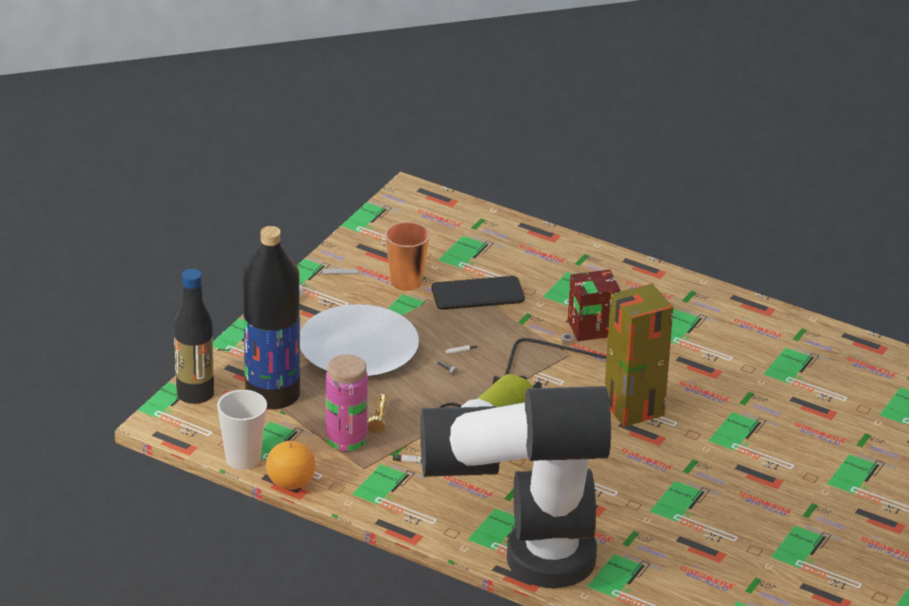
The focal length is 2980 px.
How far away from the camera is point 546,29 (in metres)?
7.52

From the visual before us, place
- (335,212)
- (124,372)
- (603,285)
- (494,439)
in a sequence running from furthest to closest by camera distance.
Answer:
(335,212)
(124,372)
(603,285)
(494,439)

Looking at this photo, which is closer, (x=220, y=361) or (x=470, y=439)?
(x=470, y=439)

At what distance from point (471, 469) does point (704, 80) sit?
309.8 centimetres

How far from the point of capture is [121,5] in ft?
23.81

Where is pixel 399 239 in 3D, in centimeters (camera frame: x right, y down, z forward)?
(-9.3, -10.7, 499.8)

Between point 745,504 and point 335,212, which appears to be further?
point 335,212

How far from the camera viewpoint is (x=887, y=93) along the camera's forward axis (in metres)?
7.32

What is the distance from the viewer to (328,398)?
4.59m

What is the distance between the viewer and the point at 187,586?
18.918 feet

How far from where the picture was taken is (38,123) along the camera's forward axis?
7.10 meters

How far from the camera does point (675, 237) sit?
22.252 feet

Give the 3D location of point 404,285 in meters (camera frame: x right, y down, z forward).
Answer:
(-0.083, -0.029, 4.986)

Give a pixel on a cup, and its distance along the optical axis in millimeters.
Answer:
[242, 427], 4537 millimeters

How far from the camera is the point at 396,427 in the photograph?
4.69 meters

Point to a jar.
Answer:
(347, 402)

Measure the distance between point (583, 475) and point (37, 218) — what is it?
9.148 feet

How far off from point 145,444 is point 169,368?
1687mm

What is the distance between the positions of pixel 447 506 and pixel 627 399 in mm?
351
